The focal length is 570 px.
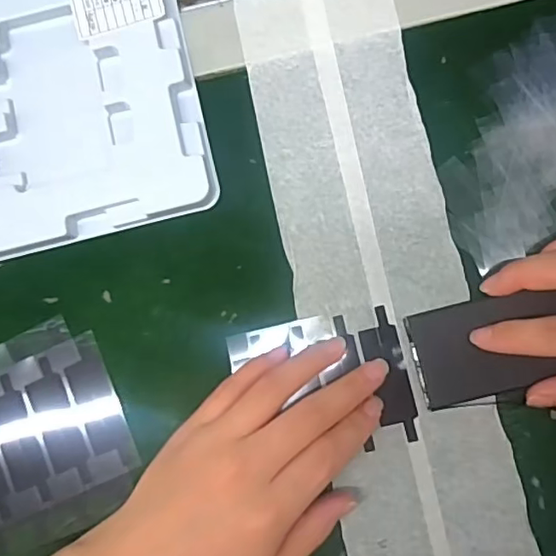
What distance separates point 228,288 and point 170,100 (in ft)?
0.352

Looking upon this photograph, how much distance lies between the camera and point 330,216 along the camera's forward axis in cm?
30.6

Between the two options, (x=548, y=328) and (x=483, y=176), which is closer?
(x=548, y=328)

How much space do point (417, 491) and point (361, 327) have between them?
0.284ft

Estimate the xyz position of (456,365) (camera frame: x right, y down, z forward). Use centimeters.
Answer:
(9.4, 4.4, 29.1)

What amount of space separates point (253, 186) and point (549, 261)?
15.5 cm

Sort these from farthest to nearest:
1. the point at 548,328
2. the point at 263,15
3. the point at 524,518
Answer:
the point at 263,15, the point at 524,518, the point at 548,328

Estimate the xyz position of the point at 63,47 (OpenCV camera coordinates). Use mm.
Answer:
(-118, -130, 320)

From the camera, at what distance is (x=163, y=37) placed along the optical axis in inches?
12.30

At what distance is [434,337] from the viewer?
295 millimetres

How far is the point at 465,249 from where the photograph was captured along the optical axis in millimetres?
297

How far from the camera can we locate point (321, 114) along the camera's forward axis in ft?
1.019

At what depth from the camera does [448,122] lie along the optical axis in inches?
11.87

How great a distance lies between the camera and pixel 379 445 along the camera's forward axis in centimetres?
29.4

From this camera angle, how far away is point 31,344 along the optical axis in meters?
0.318

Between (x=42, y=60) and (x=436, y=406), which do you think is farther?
(x=42, y=60)

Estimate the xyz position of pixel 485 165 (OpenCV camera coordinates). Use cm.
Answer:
(11.4, -6.2, 29.8)

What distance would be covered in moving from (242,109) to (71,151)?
0.096 meters

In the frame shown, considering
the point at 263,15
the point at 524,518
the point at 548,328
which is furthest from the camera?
the point at 263,15

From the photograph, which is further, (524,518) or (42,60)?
(42,60)

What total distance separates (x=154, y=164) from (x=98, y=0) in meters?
0.099

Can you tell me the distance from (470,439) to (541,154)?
15.5 cm

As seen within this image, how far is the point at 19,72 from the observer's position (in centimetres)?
32.7
